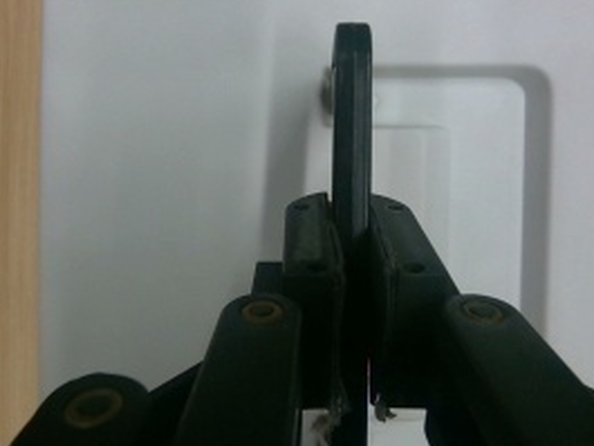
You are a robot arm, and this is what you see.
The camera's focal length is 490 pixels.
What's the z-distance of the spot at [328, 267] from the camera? 81 mm
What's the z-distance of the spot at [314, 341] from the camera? 80 mm
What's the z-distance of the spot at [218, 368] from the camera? 62 mm
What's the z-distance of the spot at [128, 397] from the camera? 60 mm
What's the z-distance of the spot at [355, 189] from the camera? 94 mm
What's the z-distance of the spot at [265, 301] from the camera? 76 mm
